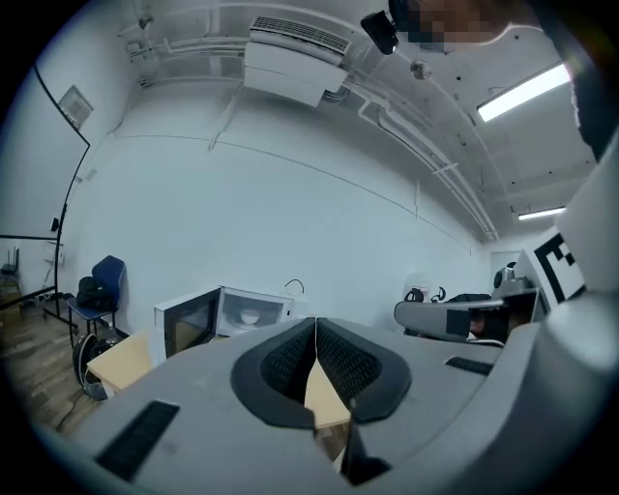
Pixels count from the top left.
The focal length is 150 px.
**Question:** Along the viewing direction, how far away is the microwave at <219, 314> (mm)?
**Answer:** 532 mm

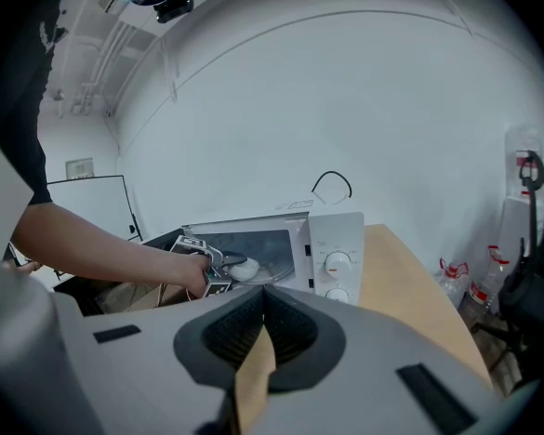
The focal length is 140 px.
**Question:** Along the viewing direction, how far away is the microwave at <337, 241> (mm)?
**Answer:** 192 mm

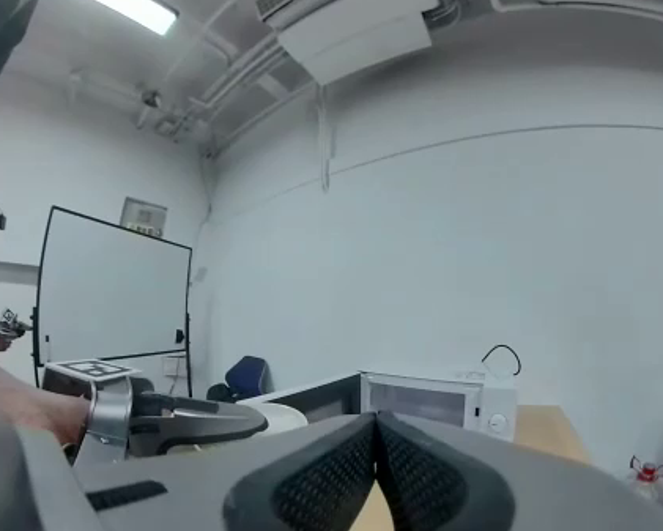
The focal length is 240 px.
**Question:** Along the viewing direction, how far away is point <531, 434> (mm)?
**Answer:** 449 mm

